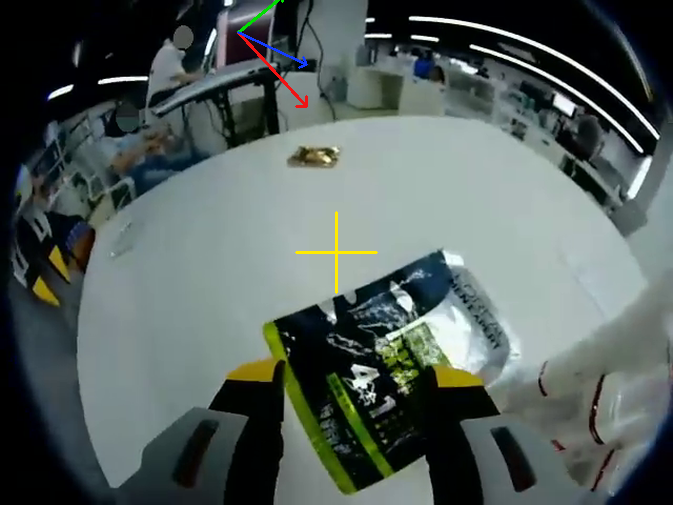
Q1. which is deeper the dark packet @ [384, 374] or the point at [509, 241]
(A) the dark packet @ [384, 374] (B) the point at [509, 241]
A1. B

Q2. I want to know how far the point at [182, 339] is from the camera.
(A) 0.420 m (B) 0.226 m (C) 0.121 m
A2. C

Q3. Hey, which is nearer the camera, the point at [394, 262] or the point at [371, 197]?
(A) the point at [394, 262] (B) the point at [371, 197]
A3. A

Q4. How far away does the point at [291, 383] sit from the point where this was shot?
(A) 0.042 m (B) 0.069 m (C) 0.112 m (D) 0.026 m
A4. C

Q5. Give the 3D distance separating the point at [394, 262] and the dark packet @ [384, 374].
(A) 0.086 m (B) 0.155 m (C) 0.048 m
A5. A

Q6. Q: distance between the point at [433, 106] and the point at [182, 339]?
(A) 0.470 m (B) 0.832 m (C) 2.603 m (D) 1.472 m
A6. C

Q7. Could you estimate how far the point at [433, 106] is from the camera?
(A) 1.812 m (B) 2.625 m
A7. A

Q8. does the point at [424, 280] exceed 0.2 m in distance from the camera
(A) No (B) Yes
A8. A

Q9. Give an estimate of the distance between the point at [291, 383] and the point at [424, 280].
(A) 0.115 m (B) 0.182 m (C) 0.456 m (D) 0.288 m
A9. A

